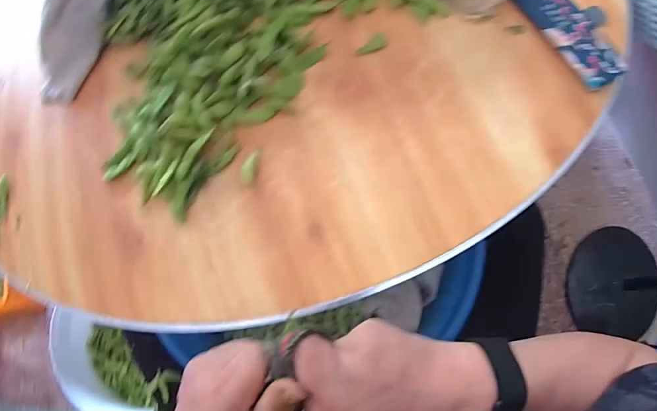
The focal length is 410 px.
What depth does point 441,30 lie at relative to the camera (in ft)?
1.219

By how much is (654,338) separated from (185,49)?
4.656 feet

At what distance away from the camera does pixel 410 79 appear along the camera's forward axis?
0.363 meters

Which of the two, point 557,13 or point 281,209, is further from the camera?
point 557,13

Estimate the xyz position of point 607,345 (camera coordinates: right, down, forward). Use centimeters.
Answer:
(22.1, 11.8, 25.9)

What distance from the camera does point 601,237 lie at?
3.412 ft

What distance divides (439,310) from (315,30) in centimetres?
33.6

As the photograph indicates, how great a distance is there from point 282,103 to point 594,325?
1.170 m

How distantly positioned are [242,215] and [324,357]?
0.481 feet

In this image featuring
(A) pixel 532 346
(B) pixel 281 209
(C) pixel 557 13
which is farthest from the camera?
(C) pixel 557 13

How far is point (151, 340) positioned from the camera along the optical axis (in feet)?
1.632

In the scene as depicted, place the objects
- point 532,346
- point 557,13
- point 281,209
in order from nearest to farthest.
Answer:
point 532,346 → point 281,209 → point 557,13

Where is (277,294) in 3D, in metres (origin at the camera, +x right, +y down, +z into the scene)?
(-0.041, 0.068, 0.310)

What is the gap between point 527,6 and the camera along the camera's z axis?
0.382 m

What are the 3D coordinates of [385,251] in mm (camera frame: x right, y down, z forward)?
(45, 36, 316)

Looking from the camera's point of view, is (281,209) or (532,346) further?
(281,209)

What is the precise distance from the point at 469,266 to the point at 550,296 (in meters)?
0.763

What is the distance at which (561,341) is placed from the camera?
261mm

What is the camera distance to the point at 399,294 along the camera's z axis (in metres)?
0.487

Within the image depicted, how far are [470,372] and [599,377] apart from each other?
0.118 meters

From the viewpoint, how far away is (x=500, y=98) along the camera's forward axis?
1.162 feet

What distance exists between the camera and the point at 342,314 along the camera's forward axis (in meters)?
0.511
